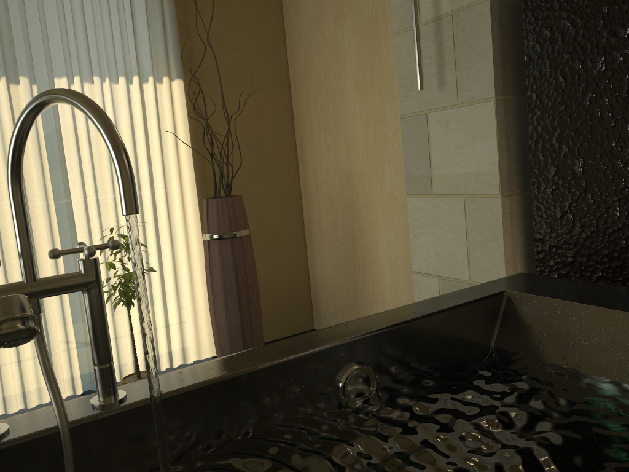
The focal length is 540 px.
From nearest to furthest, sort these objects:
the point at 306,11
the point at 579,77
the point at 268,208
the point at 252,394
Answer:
the point at 252,394 → the point at 579,77 → the point at 306,11 → the point at 268,208

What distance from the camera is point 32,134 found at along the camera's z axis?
267cm

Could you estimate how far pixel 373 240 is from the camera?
2.93 meters

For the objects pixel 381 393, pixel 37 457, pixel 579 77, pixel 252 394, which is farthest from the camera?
pixel 579 77

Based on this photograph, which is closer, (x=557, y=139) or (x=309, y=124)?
(x=557, y=139)

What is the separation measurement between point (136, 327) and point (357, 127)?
63.7 inches

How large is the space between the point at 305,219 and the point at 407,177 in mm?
1445

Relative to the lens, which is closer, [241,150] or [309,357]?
[309,357]

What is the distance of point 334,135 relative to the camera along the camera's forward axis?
310cm

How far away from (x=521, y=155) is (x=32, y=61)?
229 centimetres

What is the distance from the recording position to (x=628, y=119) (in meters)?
1.41

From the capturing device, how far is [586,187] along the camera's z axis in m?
1.53

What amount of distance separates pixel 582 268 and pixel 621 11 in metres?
0.69

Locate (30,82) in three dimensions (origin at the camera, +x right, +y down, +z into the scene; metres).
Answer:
(-1.38, -0.70, 2.64)

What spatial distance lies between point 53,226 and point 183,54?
46.3 inches

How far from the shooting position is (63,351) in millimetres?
2798

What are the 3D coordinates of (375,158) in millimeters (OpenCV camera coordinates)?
(313, -356, 2815)

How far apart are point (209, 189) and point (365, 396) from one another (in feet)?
7.66

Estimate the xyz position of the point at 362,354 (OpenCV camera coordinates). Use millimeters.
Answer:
(93, 245, 1050)

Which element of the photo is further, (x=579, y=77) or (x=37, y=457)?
(x=579, y=77)

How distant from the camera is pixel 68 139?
2.76 metres

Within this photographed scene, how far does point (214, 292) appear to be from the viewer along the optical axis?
2.46m

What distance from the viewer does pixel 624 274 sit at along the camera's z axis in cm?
147
